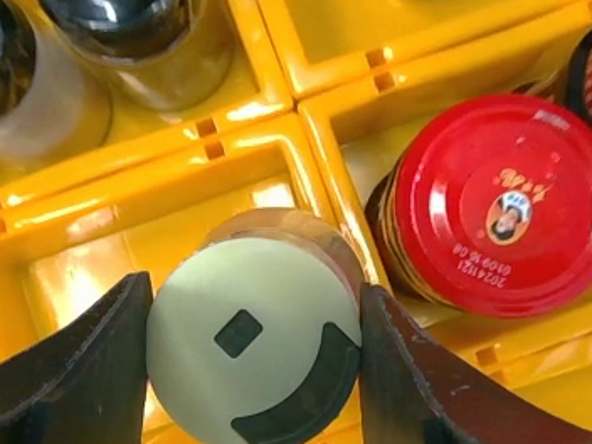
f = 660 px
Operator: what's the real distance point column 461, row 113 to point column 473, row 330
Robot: They're about 11.0 centimetres apart.
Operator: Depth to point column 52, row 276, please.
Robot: Depth: 32.5 centimetres.
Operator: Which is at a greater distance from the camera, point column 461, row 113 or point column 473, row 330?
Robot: My answer is point column 473, row 330.
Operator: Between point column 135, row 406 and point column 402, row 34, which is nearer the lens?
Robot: Point column 135, row 406 is in front.
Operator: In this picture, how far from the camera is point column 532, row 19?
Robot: It's 25.5 centimetres away.
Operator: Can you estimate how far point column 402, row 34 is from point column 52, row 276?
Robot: Around 21.2 centimetres.
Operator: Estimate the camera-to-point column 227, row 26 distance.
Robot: Close to 28.8 centimetres.
